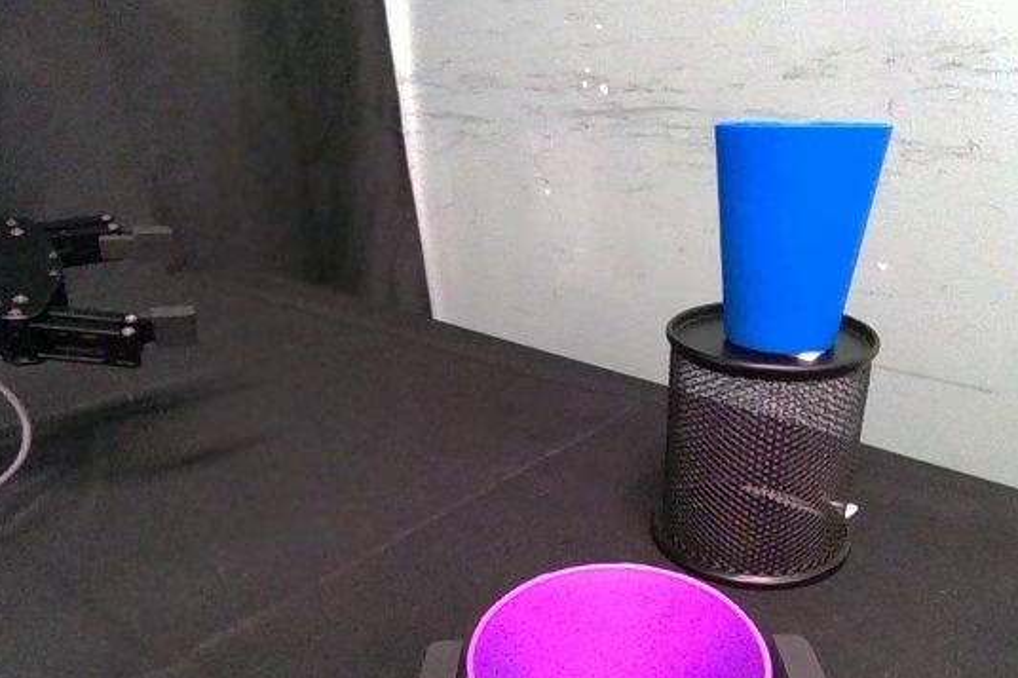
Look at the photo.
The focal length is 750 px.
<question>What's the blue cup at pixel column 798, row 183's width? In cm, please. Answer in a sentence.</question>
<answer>The width of the blue cup at pixel column 798, row 183 is 5.0 centimeters.</answer>
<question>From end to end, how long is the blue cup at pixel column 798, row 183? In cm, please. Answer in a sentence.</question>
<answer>The true length of the blue cup at pixel column 798, row 183, not its pixel size, is 8.3 centimeters.</answer>
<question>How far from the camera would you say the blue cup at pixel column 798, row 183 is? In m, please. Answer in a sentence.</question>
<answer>The z-distance from the camera to the blue cup at pixel column 798, row 183 is 0.256 meters.</answer>
